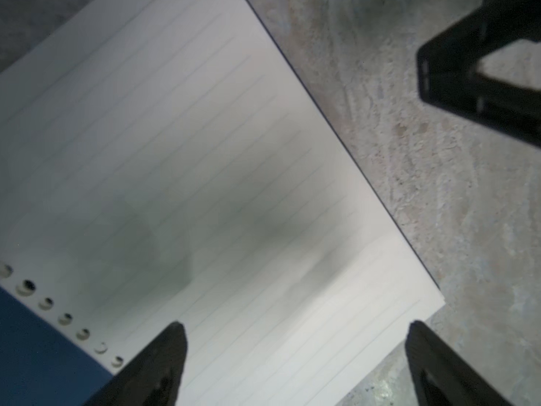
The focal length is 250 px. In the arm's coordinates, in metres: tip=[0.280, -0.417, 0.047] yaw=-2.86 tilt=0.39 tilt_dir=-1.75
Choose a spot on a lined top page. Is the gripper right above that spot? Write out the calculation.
Lined top page: at (178, 164)
Where the gripper would land: (283, 281)
Gap right in the image ≈ -0.050 m
Gap up in the image ≈ 0.059 m
Image right, in the arm's axes = (cos(yaw), sin(yaw)) = (cos(-2.86), sin(-2.86)) = (-0.961, -0.278)
Image up, in the arm's axes = (-sin(yaw), cos(yaw)) = (0.278, -0.961)
Move = gap right × image right + gap up × image up = -0.050 × (-0.961, -0.278) + 0.059 × (0.278, -0.961) = (0.064, -0.043) m
Target = tip + move = (0.280, -0.417) + (0.064, -0.043) = (0.344, -0.460) m
Length of the move = √(0.064² + (-0.043)²) = 0.077 m
Lined up (within 0.02 m)? 0.077 ≥ 0.02, so no
